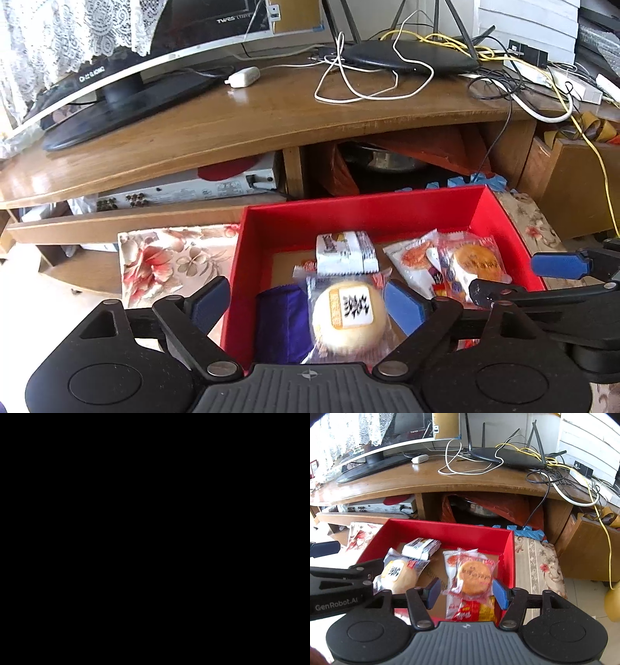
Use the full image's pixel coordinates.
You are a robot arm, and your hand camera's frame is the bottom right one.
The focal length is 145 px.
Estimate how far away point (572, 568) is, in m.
0.369
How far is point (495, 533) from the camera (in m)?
0.277
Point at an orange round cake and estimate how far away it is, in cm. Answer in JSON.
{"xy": [475, 578], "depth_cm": 20.2}
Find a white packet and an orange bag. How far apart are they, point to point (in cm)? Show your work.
White packet: at (421, 548), depth: about 26.5 cm
Orange bag: at (503, 508), depth: about 37.5 cm
Offset in the image plane: about 21.7 cm
Depth offset = 37.5 - 26.5 = 11.0 cm
Total distance = sqrt(offset in the image plane^2 + depth offset^2) = sqrt(21.7^2 + 11.0^2) = 24.3 cm
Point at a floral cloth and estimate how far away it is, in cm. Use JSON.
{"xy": [538, 568], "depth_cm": 28.2}
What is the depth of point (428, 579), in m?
0.273
